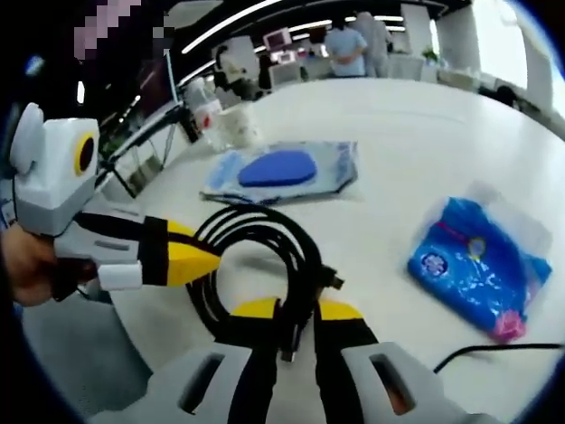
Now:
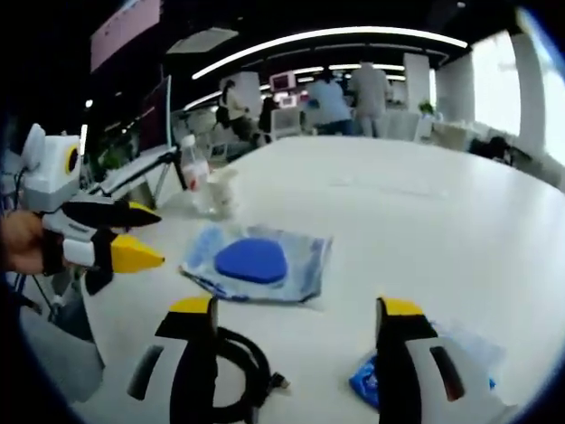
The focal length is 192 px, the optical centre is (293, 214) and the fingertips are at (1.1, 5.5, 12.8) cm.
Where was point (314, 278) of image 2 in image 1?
[348, 167]
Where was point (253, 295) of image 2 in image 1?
[284, 194]
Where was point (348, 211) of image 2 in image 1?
[367, 125]
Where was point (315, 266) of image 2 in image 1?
[346, 159]
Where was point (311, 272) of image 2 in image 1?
[342, 165]
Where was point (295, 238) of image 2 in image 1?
[319, 145]
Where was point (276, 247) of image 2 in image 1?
[301, 153]
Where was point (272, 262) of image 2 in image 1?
[300, 165]
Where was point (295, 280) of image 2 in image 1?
[327, 175]
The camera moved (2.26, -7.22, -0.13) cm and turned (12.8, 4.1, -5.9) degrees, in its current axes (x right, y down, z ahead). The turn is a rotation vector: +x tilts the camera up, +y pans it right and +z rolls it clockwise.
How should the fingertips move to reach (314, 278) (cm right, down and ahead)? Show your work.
In image 1: (348, 167)
Lens distortion: too large to triangulate
Depth ≈ 20.6 cm
Right of the camera ≈ 2.4 cm
Down from the camera ≈ 7.2 cm
From the fingertips = (right, down, depth) - fingertips = (2.4, 7.2, 20.6) - (1.1, 5.5, 12.8) = (1.3, 1.7, 7.8) cm
Between the fingers? no
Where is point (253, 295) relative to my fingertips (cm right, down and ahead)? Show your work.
In image 1: (284, 194)
Lens distortion: too large to triangulate
Depth ≈ 21.0 cm
Right of the camera ≈ -4.8 cm
Down from the camera ≈ 9.5 cm
From the fingertips = (right, down, depth) - fingertips = (-4.8, 9.5, 21.0) - (1.1, 5.5, 12.8) = (-5.9, 4.0, 8.2) cm
Between the fingers? no
